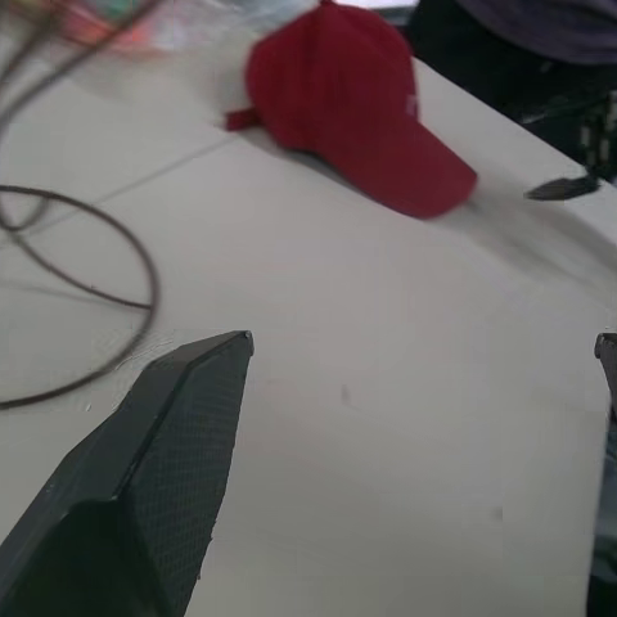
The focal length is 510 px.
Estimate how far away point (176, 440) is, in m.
0.07
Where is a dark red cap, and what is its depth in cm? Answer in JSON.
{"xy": [329, 80], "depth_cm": 42.3}
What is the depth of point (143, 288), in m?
0.30
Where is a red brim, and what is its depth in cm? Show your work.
Position in the image: (388, 154)
Opposite edges: (342, 114), (449, 208)
Apparent size = √((449 - 342)² + (208 - 114)²) = 142 px
Real size ≈ 12.9 cm
Distance = focal length × real size / apparent size = 510 × 12.9 / 142 = 46.3 cm
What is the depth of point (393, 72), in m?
0.45
